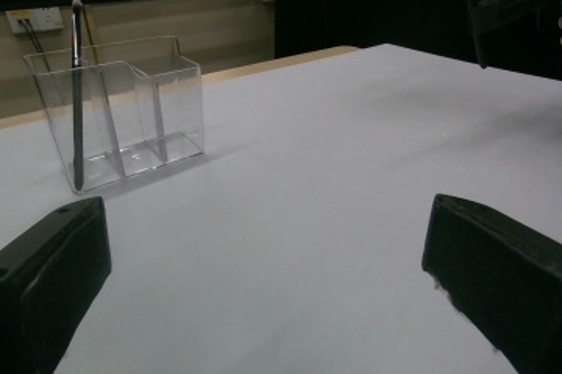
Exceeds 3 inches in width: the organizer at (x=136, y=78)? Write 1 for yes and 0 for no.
1
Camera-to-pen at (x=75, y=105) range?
9.7 inches
